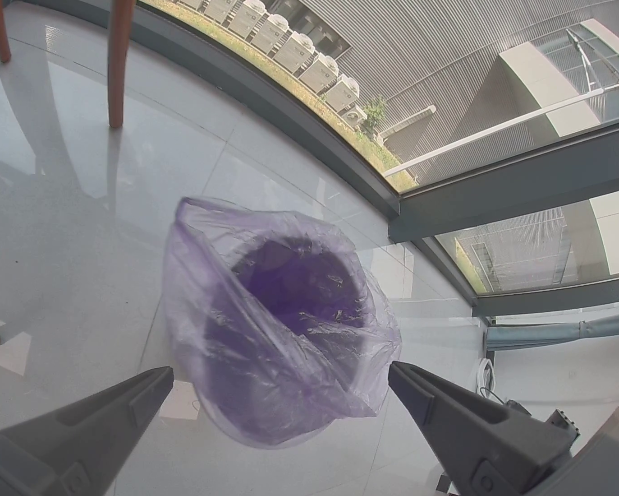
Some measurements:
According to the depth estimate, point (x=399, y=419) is 77.3 cm from the camera.
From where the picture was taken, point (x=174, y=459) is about 28.1 cm away.
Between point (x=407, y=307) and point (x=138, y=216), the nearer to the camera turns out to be point (x=138, y=216).
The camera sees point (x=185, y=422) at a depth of 31.4 cm.
